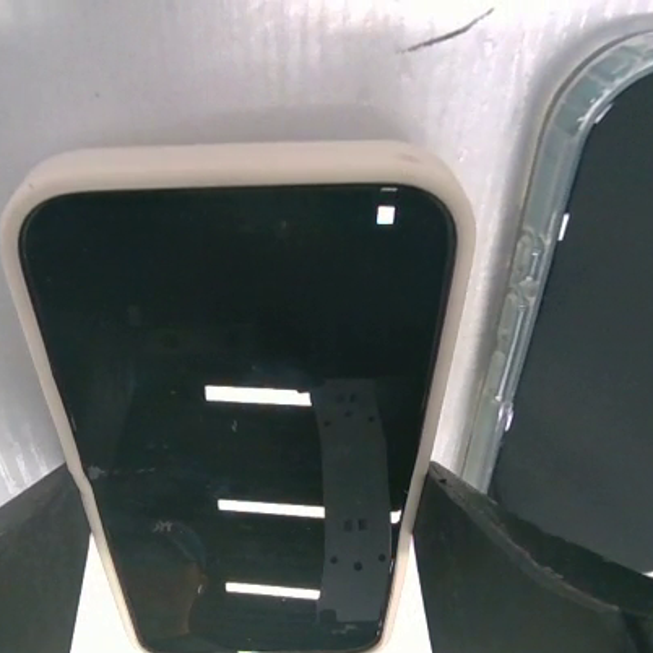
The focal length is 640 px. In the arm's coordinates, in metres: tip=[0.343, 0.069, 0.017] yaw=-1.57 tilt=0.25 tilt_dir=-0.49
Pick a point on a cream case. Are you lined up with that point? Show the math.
Cream case: pixel (239, 406)
Spot straight below the gripper: (254, 473)
Error right in the image ≈ -0.004 m
Error up in the image ≈ 0.032 m
Image right, in the arm's axes = (cos(yaw), sin(yaw)) = (cos(-1.57), sin(-1.57)) = (0.001, -1.000)
Image up, in the arm's axes = (-sin(yaw), cos(yaw)) = (1.000, 0.001)
Move = error right × image right + error up × image up = -0.004 × (0.001, -1.000) + 0.032 × (1.000, 0.001) = (0.032, 0.004) m
Target = tip + move = (0.343, 0.069) + (0.032, 0.004) = (0.375, 0.073) m
Length of the move = √(0.032² + 0.004²) = 0.032 m
Lined up (within 0.02 m)? 0.032 ≥ 0.02, so no
